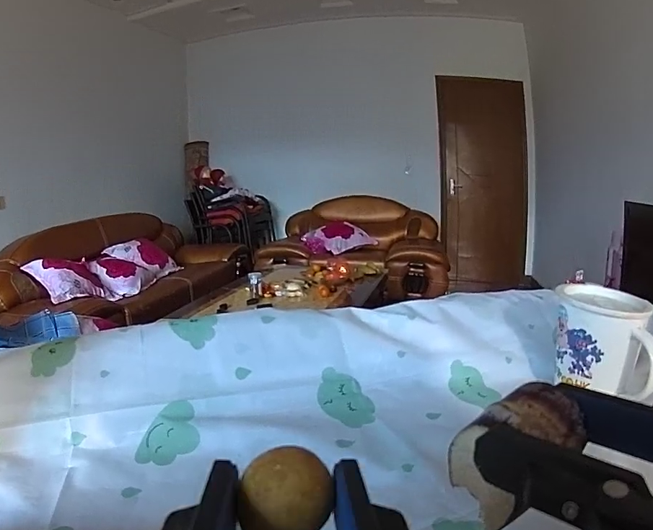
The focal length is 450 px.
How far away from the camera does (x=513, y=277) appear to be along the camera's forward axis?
4.23 m

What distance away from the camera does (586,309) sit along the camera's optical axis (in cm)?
32.9

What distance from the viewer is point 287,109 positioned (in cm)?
437.3

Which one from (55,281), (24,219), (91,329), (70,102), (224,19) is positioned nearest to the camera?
(91,329)

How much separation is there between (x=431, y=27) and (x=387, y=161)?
1551mm

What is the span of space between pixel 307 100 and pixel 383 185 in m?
1.16

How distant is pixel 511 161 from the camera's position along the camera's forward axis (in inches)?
160.36

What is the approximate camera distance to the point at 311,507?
0.10m

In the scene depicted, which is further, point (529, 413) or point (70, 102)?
point (70, 102)

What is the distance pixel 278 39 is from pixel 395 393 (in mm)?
4693

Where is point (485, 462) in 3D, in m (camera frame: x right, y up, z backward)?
(0.050, -0.058, -0.119)

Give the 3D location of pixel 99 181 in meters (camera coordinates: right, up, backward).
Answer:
(-1.813, 0.765, -3.245)

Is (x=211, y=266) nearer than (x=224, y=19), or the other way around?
(x=211, y=266)

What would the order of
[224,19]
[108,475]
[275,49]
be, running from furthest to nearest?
[275,49], [224,19], [108,475]

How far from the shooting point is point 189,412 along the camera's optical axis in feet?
1.05

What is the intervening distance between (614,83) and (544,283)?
2121 mm

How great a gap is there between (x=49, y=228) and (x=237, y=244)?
162.5 cm

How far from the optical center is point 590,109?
262.5cm

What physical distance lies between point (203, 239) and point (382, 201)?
1722 millimetres

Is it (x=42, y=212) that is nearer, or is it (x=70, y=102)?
(x=42, y=212)

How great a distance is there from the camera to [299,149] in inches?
173.47

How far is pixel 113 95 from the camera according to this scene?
338.3 cm

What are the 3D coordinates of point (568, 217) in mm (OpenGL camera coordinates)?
(1976, 482, -3235)
